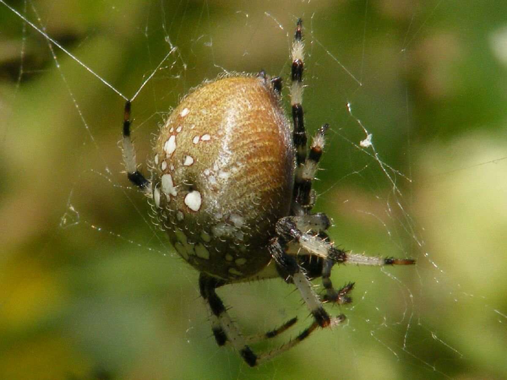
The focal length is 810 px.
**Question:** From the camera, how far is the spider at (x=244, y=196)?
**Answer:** Approx. 57 mm.

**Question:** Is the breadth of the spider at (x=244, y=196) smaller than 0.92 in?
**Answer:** Yes.

